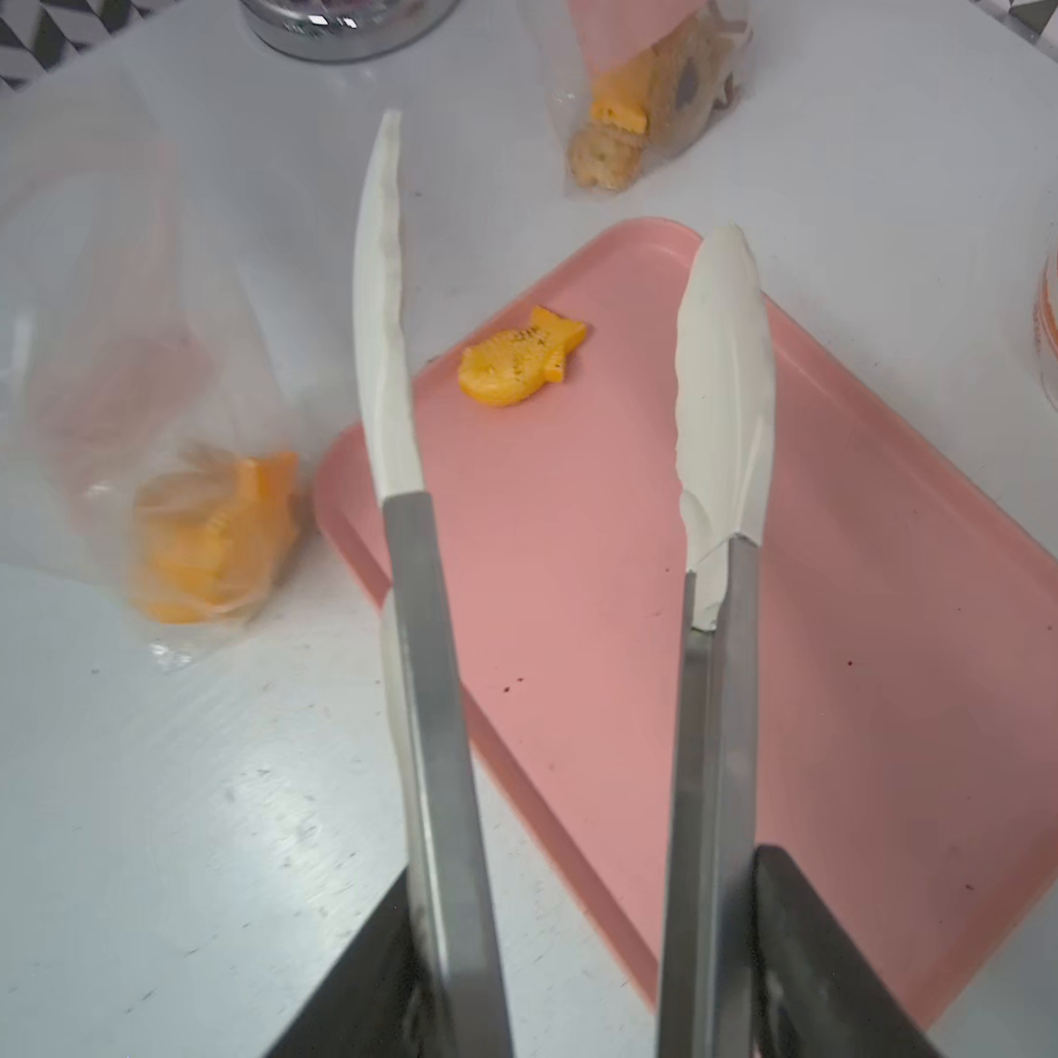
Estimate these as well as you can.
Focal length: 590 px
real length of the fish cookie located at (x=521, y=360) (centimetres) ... 7
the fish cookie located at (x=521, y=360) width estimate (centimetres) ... 3
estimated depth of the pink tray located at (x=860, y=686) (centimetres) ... 24
